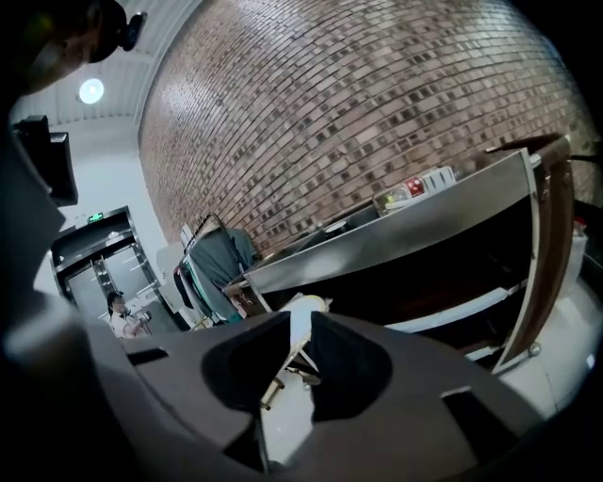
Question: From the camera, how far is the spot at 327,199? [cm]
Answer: approx. 73.4 cm

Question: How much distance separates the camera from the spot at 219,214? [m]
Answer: approx. 1.165 m

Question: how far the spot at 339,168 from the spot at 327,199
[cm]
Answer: approx. 17.1 cm

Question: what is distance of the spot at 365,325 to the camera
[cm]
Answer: approx. 6.8 cm

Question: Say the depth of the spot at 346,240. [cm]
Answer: approx. 25.2 cm

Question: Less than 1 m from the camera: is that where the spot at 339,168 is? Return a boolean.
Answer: true

